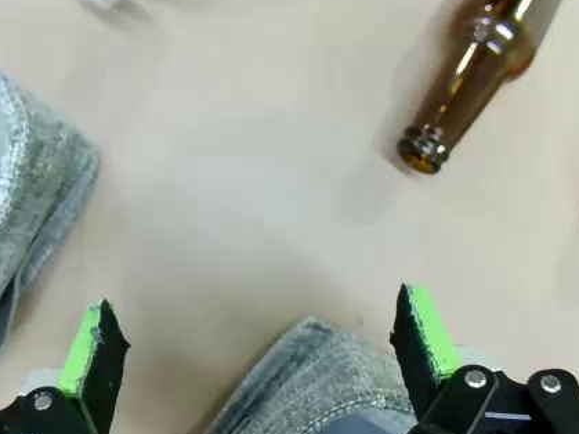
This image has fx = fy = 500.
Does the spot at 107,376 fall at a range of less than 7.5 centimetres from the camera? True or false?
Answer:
false
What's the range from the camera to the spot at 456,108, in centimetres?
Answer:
24.8 centimetres
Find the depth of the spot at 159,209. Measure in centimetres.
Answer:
24.0 centimetres
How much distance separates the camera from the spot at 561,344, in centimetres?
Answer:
29.0 centimetres
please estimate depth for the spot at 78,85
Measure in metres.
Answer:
0.232 metres
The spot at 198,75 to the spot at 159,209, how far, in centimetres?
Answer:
7.1 centimetres
